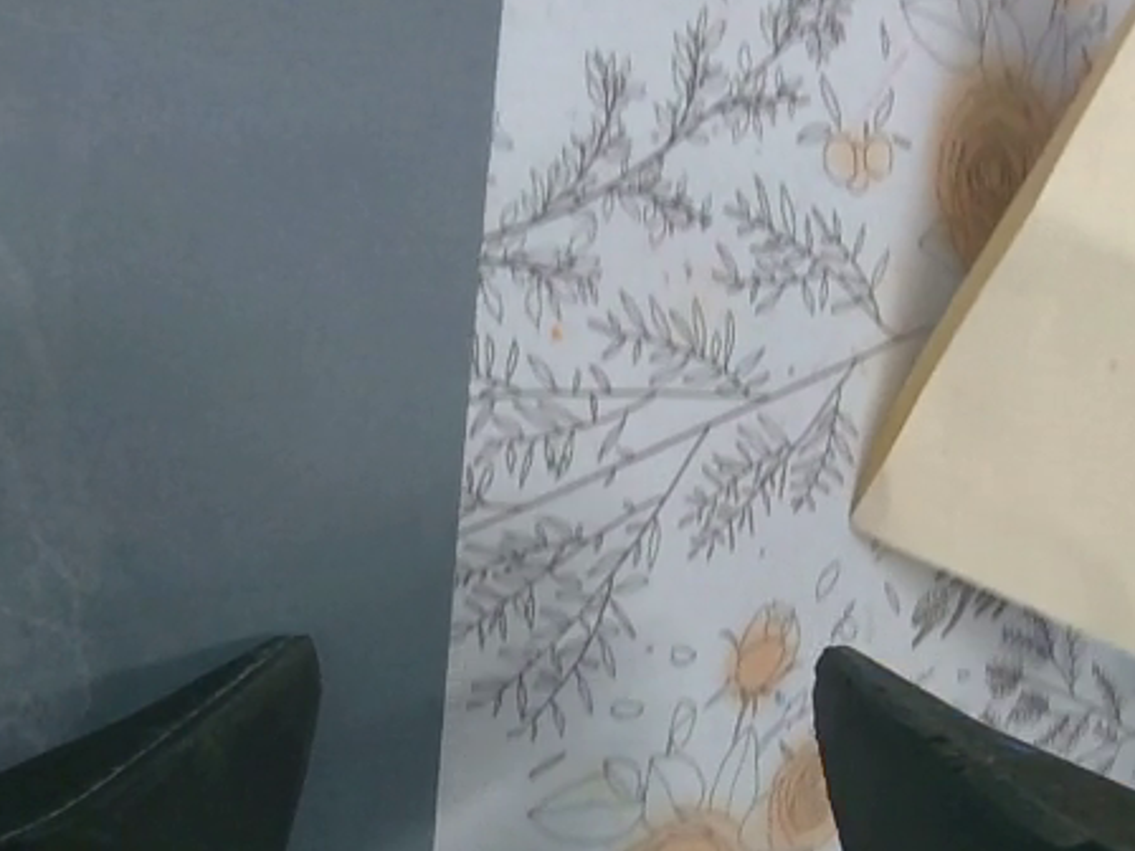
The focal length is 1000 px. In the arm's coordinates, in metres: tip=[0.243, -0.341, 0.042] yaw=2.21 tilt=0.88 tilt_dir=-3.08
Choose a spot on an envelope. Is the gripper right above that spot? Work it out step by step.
Envelope: pixel (1131, 436)
Where the gripper would land: (482, 632)
Offset right in the picture: about 0.128 m
Offset up in the picture: about 0.031 m
Picture right, in the arm's axes = (cos(yaw), sin(yaw)) = (cos(2.21), sin(2.21)) = (-0.597, 0.803)
Picture up, in the arm's axes = (-sin(yaw), cos(yaw)) = (-0.803, -0.597)
Move = offset right * picture right + offset up * picture up = 0.128 * (-0.597, 0.803) + 0.031 * (-0.803, -0.597) = (-0.101, 0.084) m
Goal = tip + move = (0.243, -0.341) + (-0.101, 0.084) = (0.142, -0.257) m
Distance to move = sqrt((-0.101)^2 + 0.084^2) = 0.131 m
Lined up (within 0.02 m)? 0.131 >= 0.02, so no
